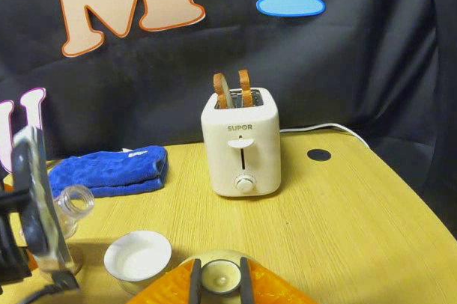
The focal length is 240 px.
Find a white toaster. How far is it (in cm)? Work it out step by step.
Pixel: (241, 128)
Endpoints: (205, 145), (279, 139)
Apparent span = √((279 - 205)² + (145 - 139)²) = 74 px
Physical span ≈ 11.7 cm
Depth = focal length · physical span / apparent span = 240 · 11.7 / 74 = 37.9 cm
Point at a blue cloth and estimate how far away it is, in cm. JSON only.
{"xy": [115, 173], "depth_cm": 51.1}
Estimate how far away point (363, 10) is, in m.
0.401
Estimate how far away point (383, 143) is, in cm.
59.3
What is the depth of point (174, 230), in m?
0.371
